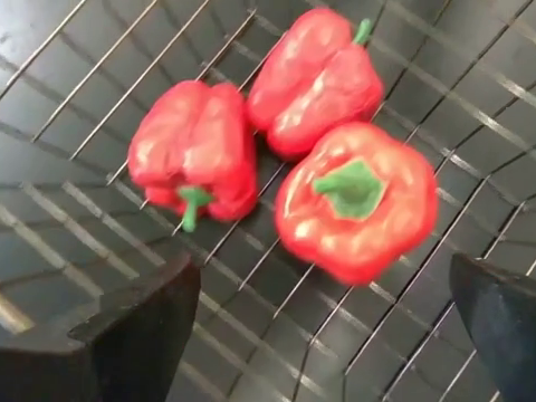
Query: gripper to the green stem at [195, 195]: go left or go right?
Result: left
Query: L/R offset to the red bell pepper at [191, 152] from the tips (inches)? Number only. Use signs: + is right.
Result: -2.5
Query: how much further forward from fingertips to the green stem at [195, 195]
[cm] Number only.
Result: 9.4
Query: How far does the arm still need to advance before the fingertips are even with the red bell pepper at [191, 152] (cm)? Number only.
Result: 8.7
